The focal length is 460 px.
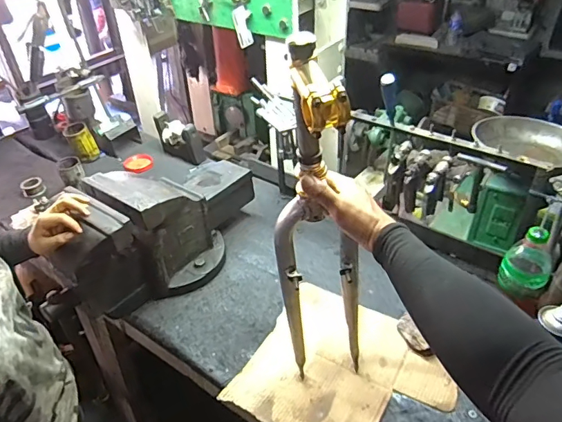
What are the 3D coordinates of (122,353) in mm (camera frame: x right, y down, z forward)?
(-446, 399, 1280)

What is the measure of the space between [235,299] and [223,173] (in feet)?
1.086

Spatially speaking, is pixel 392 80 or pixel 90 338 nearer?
pixel 392 80

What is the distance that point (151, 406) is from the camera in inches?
55.08

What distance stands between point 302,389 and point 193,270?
37.7 cm

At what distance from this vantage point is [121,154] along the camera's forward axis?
1546 mm

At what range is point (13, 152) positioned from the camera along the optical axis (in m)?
1.618

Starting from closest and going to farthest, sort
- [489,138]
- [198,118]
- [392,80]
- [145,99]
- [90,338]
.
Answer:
[392,80] → [489,138] → [90,338] → [145,99] → [198,118]

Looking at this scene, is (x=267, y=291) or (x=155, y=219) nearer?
(x=155, y=219)

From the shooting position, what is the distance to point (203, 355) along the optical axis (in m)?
0.934

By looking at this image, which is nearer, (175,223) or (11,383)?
(11,383)

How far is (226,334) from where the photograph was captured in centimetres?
97.7

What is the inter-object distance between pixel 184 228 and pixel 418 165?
526 mm

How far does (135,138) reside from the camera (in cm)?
158.7

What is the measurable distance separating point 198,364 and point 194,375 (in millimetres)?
56

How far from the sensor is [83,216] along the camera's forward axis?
839 mm

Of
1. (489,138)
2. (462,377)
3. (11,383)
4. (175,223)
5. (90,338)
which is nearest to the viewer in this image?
(462,377)

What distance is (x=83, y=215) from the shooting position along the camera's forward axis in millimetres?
838

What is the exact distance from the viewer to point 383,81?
0.879m

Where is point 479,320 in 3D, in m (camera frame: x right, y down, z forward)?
(0.206, 0.114, 0.475)

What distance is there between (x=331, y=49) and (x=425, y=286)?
115.8 centimetres

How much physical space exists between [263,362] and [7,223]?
0.931m

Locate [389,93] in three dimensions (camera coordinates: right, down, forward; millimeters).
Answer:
(212, -229, 892)
